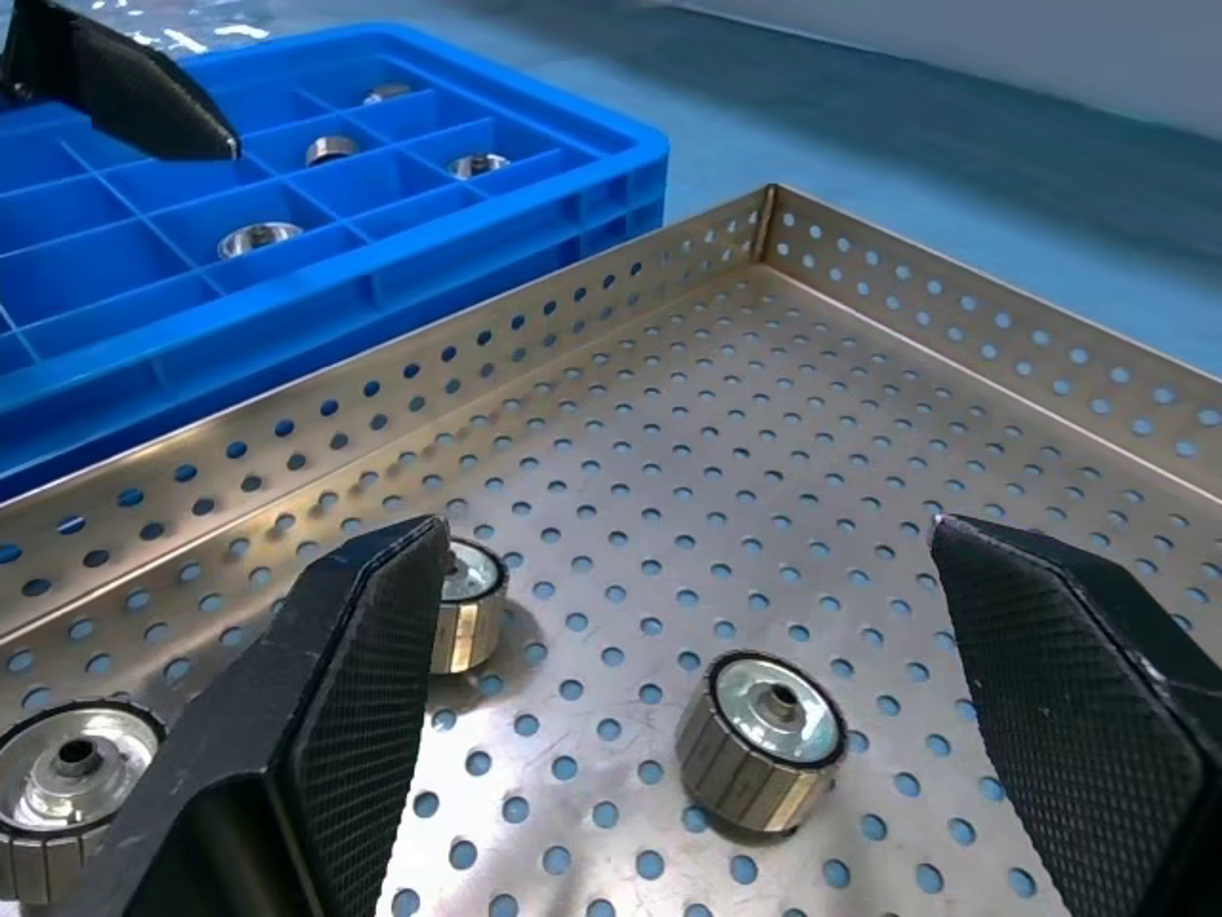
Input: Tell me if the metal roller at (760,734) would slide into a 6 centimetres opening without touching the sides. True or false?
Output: True.
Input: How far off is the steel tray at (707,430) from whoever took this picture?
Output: 26.7 centimetres.
